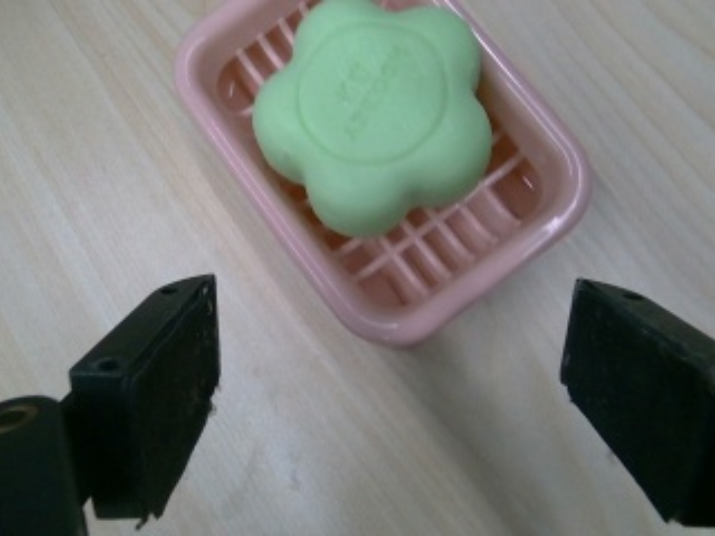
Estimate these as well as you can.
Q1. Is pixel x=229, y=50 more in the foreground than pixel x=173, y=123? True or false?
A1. True

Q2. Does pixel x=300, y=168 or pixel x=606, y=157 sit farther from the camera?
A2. Pixel x=606, y=157

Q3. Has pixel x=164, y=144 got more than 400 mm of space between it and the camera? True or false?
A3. False

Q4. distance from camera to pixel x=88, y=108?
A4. Approximately 191 mm

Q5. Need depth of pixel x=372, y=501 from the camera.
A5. Approximately 162 mm

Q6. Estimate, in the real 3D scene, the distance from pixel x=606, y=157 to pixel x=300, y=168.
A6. Approximately 108 mm

